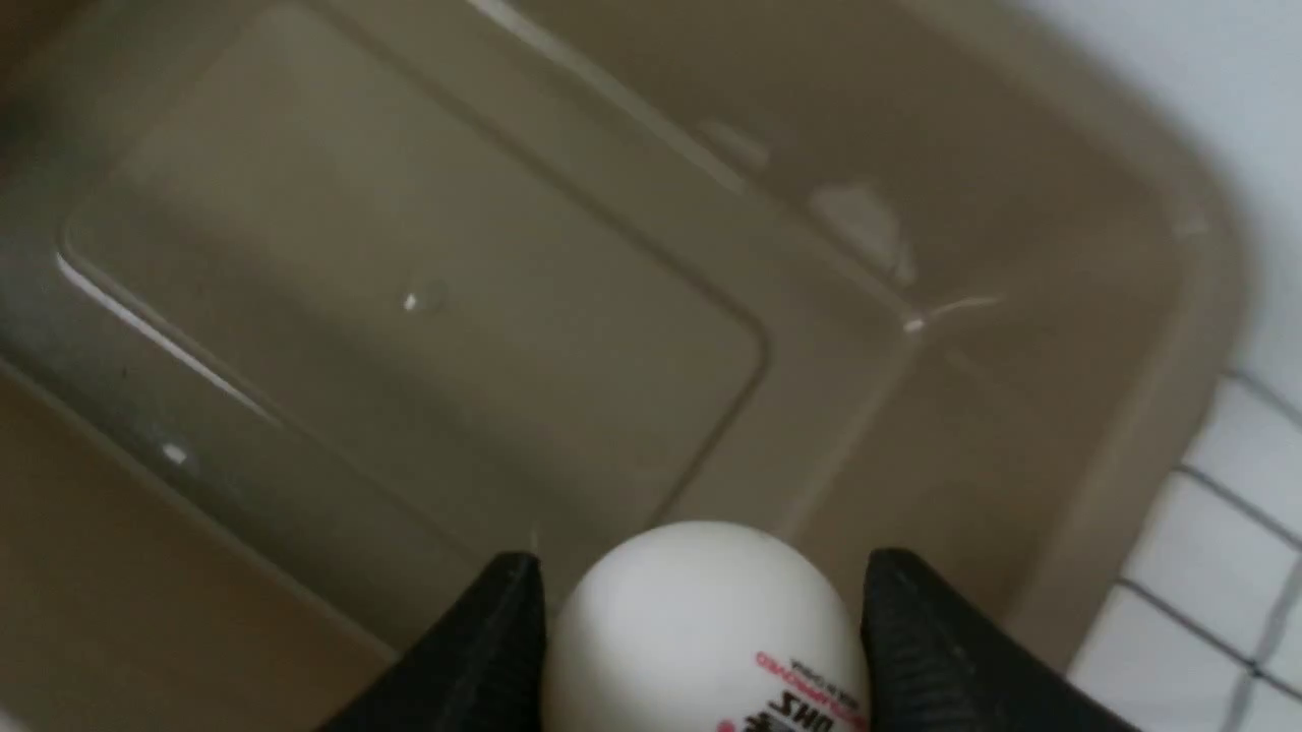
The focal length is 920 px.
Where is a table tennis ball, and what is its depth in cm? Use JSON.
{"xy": [703, 644], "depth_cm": 9.9}
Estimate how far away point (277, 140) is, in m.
0.259
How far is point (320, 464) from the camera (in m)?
0.246
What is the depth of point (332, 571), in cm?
24.2
